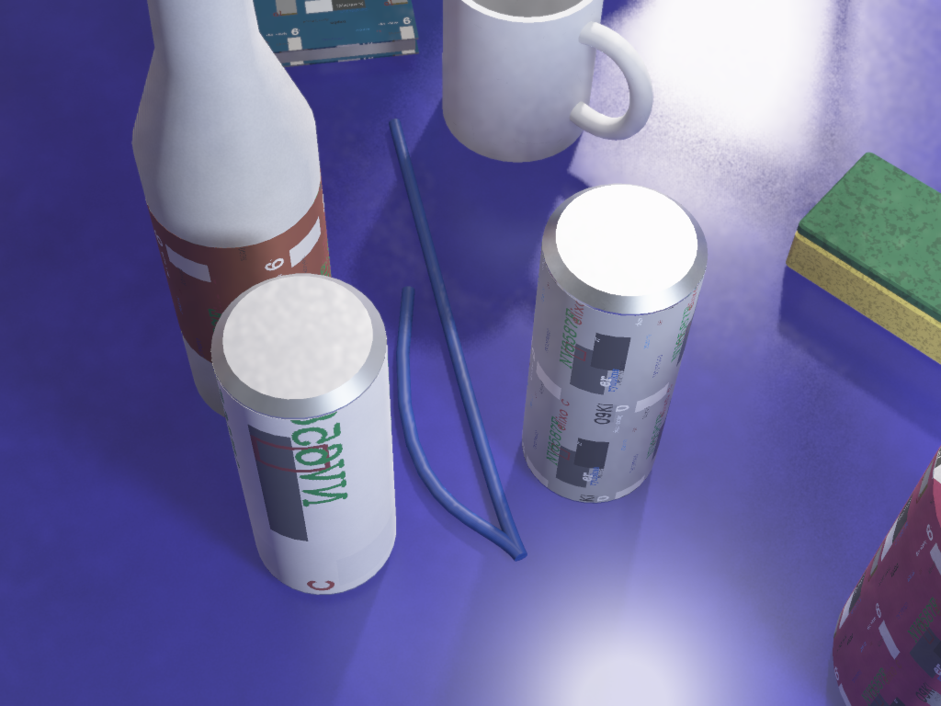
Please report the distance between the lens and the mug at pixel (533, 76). 23.3 inches
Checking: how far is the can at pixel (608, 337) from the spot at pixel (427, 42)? 11.2 inches
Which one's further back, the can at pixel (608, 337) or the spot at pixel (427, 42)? the spot at pixel (427, 42)
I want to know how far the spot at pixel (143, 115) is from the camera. 17.3 inches
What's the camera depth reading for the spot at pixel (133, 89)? 25.9 inches
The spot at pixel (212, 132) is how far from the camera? 16.8 inches
